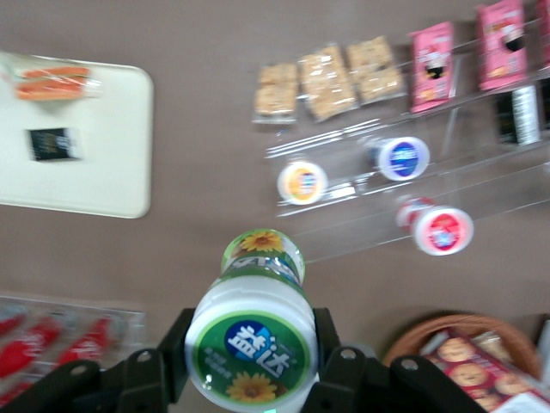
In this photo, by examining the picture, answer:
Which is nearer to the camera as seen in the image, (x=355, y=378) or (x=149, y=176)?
(x=355, y=378)

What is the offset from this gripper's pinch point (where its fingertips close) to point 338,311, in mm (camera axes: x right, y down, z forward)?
(125, 150, 487)

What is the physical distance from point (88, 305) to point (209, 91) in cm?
48.2

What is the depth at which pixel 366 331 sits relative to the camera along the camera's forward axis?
64.8cm

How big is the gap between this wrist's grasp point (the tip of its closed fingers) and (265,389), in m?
0.031

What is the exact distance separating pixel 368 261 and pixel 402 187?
0.492 ft

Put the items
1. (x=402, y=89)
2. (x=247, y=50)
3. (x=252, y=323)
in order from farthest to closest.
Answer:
(x=247, y=50)
(x=402, y=89)
(x=252, y=323)

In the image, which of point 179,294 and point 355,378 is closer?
point 355,378

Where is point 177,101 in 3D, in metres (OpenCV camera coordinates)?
(-0.176, -0.184, 0.575)

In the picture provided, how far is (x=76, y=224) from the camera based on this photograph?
0.624 m

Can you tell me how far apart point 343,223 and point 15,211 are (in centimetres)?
61.8

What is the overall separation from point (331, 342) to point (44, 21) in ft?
2.317

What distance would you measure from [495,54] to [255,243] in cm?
51.6

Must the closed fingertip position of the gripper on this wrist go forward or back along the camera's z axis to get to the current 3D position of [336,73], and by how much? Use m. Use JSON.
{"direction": "forward", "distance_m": 0.363}

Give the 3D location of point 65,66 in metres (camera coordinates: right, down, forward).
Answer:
(-0.343, -0.226, 0.528)

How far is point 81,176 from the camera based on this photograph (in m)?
0.604

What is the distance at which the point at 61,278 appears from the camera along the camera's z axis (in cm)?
64.6

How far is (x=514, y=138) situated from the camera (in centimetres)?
44.8

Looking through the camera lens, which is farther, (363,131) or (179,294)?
(179,294)

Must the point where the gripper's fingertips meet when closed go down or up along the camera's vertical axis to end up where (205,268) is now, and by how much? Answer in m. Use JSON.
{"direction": "down", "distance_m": 0.065}

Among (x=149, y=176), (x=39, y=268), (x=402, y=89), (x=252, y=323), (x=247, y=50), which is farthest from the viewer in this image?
(x=39, y=268)

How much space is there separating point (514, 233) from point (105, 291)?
0.784 metres

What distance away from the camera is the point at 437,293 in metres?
0.628

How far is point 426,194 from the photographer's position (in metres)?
0.592

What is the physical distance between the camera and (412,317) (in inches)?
25.17

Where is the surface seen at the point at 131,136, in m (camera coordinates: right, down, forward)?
(-0.262, -0.126, 0.587)

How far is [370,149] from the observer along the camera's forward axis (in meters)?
0.577
